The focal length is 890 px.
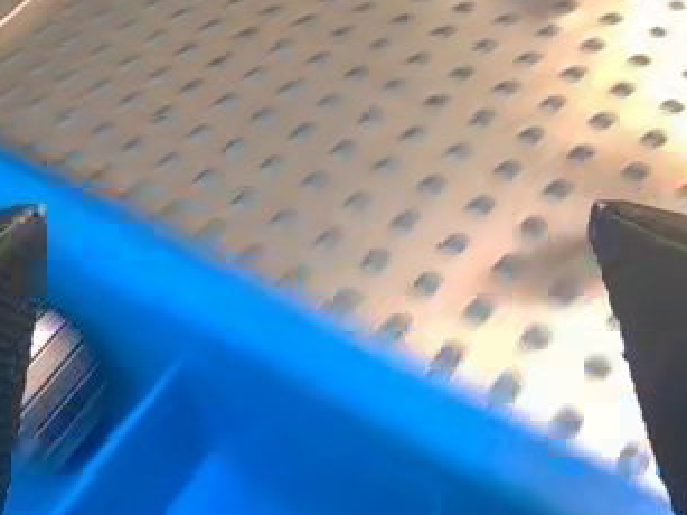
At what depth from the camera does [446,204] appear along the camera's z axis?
25.2cm

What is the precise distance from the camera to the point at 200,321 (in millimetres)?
175

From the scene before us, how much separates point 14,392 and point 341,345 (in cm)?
8.3

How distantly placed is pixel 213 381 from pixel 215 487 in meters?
0.024

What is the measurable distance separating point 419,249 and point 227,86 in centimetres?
9.6

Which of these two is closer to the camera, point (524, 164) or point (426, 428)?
point (426, 428)

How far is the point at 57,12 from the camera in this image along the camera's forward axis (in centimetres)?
33.3

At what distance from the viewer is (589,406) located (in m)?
0.212

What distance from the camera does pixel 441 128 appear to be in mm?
272

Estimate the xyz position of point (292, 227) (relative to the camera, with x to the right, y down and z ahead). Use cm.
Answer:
(-1.5, -0.9, 25.3)

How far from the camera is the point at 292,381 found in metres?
0.167

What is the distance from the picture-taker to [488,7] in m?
0.306

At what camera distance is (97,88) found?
0.301 meters

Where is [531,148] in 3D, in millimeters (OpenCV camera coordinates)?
(54, -32, 263)

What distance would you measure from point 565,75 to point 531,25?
1.05 inches

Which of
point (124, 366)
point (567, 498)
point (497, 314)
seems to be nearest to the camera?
point (567, 498)

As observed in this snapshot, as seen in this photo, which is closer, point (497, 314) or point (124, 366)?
point (124, 366)

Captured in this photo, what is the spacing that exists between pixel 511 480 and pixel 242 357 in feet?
0.177

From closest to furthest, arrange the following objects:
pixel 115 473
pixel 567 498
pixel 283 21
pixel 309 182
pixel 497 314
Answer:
pixel 567 498 → pixel 115 473 → pixel 497 314 → pixel 309 182 → pixel 283 21

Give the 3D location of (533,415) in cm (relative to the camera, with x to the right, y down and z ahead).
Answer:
(4.2, 3.5, 21.1)

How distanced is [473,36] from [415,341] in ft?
0.400

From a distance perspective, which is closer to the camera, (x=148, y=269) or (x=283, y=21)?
(x=148, y=269)

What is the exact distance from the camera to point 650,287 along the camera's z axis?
9.6 centimetres
